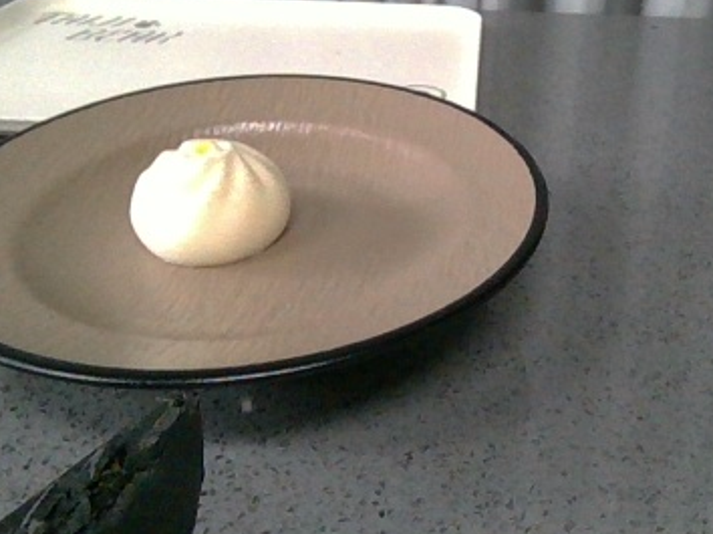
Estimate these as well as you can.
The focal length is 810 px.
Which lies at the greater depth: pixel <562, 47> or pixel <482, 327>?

Pixel <562, 47>

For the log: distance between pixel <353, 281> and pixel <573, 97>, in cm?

29.8 centimetres

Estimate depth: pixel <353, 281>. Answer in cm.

29.7 centimetres

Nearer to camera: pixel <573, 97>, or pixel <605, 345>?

Pixel <605, 345>

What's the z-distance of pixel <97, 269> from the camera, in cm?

31.3 centimetres

